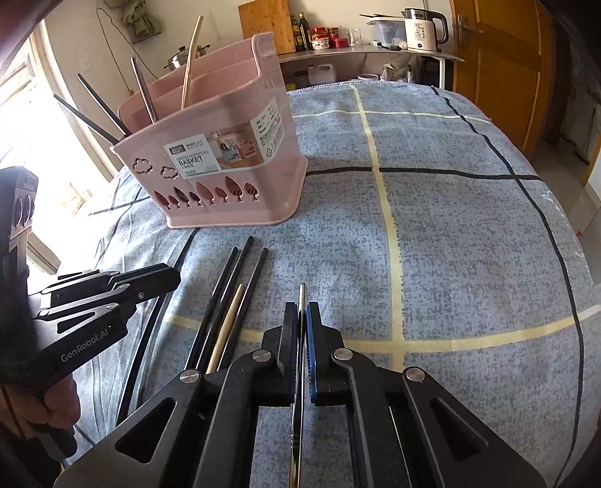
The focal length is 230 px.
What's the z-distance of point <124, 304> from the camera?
Roughly 10.5 cm from the viewpoint.
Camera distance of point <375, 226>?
Around 15.9 cm.
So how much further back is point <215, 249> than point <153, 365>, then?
It's 4.9 cm farther away.
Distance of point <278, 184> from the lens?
Maybe 16.8 cm.
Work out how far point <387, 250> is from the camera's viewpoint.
Approximately 14.5 cm.
